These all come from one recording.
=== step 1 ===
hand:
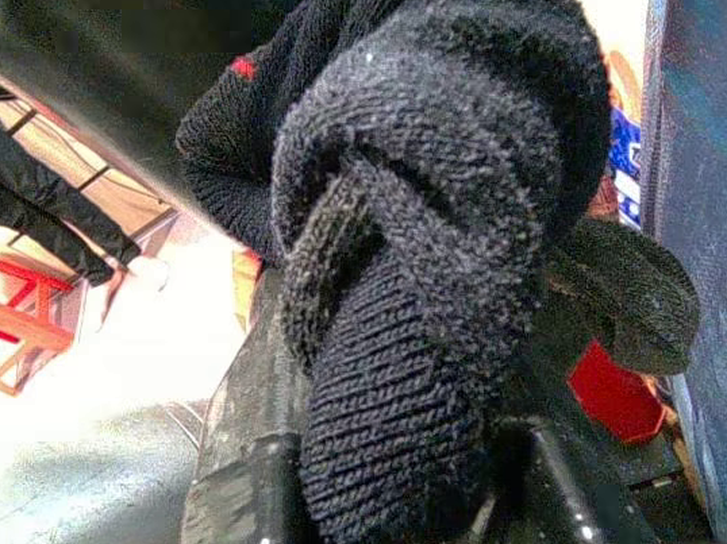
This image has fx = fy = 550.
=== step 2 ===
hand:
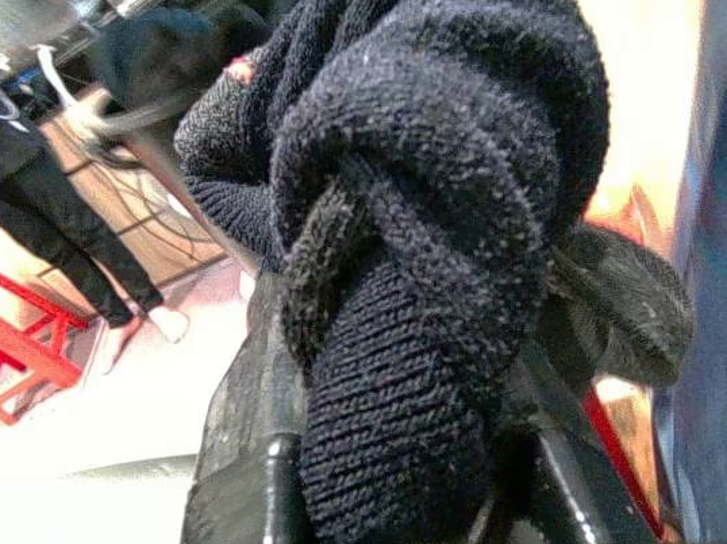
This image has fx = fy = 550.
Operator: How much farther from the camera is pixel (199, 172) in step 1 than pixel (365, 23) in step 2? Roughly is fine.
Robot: 1 inch
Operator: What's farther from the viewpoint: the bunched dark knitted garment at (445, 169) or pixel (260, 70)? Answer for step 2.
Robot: Pixel (260, 70)
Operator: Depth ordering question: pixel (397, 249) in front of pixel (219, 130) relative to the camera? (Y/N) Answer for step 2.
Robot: Y
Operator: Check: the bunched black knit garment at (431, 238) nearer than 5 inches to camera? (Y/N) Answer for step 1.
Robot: Y
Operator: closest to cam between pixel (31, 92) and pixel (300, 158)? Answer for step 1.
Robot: Pixel (300, 158)
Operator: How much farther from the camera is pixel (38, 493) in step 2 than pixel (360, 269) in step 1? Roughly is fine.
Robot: 7 inches
